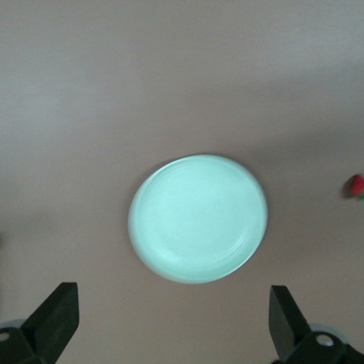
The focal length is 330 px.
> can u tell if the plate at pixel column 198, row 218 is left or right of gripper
right
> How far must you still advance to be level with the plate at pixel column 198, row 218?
0.335 metres
